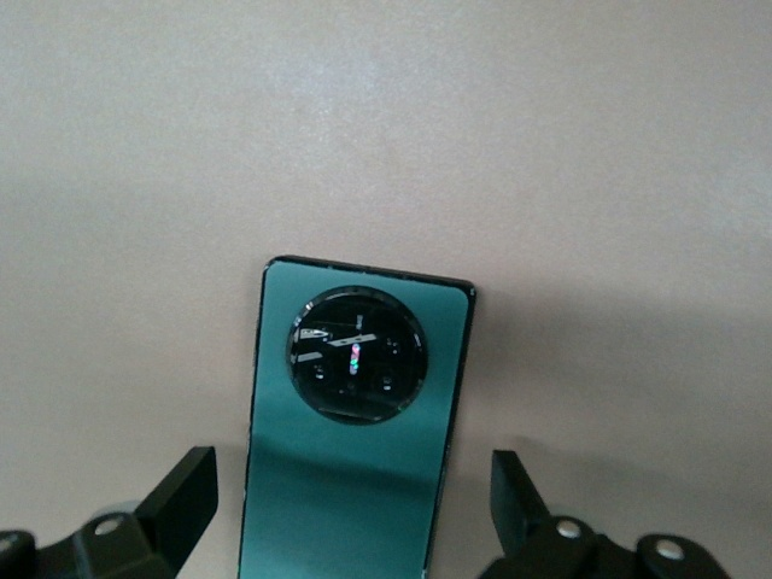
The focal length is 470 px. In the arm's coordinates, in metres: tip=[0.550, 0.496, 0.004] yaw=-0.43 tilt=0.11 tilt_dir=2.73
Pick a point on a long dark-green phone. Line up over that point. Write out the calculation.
Long dark-green phone: pixel (350, 421)
Where the gripper would land: (359, 457)
Error right in the picture ≈ -0.002 m
Error up in the picture ≈ 0.016 m
Picture right, in the arm's axes = (cos(yaw), sin(yaw)) = (cos(-0.43), sin(-0.43)) = (0.909, -0.417)
Picture up, in the arm's axes = (-sin(yaw), cos(yaw)) = (0.417, 0.909)
Move = error right × picture right + error up × picture up = -0.002 × (0.909, -0.417) + 0.016 × (0.417, 0.909) = (0.005, 0.015) m
Target = tip + move = (0.550, 0.496) + (0.005, 0.015) = (0.555, 0.511) m
Distance to move = √(0.005² + 0.015²) = 0.016 m
Already lined up (within 0.02 m)? 0.016 < 0.02, so yes
